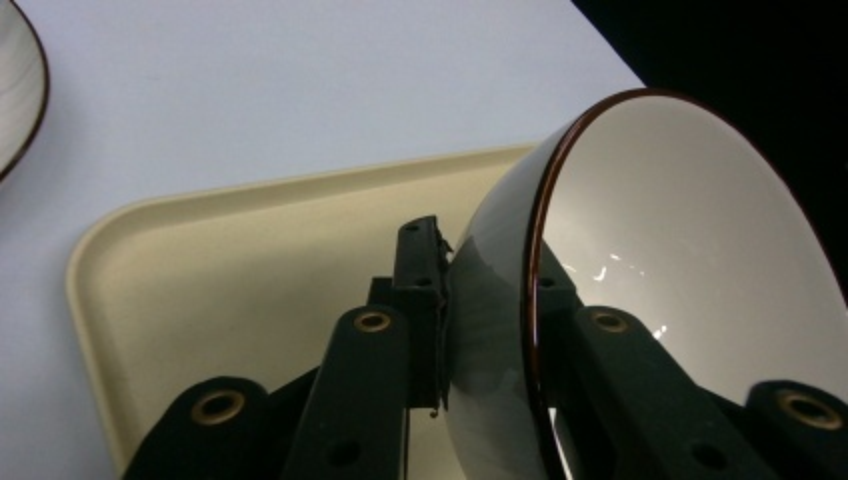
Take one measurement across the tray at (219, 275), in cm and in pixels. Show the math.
Real span ≈ 21.1 cm
Edge pixels: (87, 358), (465, 154)
Apparent span = √((465 - 87)² + (358 - 154)²) = 430 px
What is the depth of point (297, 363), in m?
0.175
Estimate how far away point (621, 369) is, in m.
0.061
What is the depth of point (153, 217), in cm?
17.2
